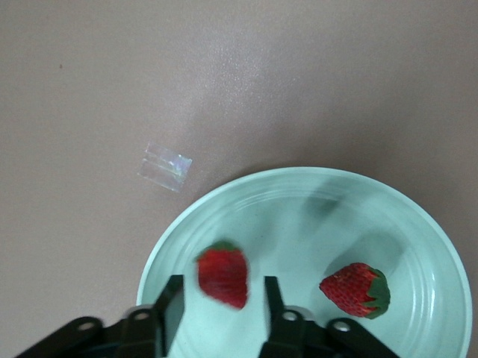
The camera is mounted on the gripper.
**To line the hand up with the strawberry near <357, 287>, how far left or right, and how far up or down? Roughly is fine.**
Translate 8 cm to the right and 0 cm up.

**lateral/vertical alignment correction for the mint-green plate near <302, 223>
Roughly is fine.**
I'd say 5 cm to the right and 4 cm up.

